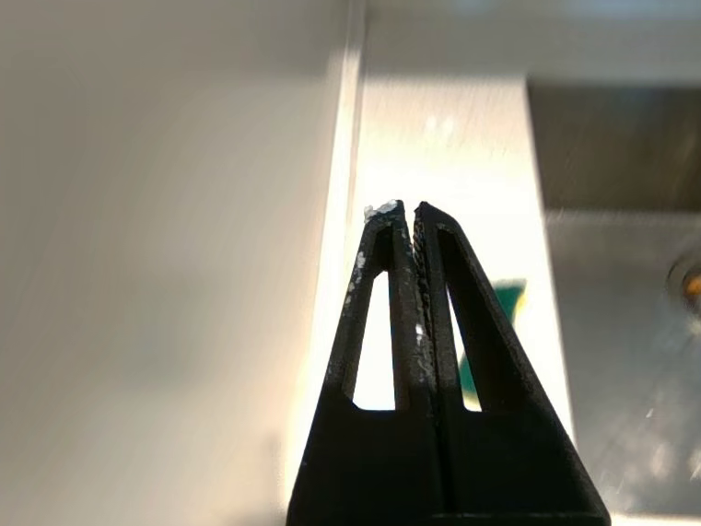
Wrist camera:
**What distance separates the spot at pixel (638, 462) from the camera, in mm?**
About 564 mm.

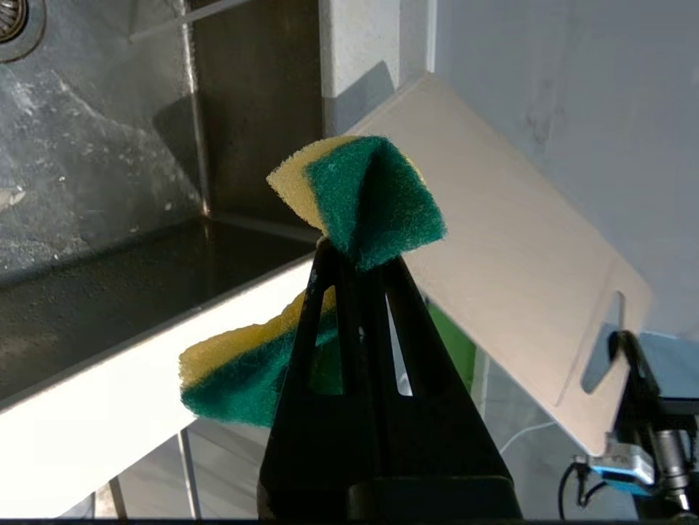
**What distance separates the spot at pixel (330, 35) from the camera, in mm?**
About 520 mm.

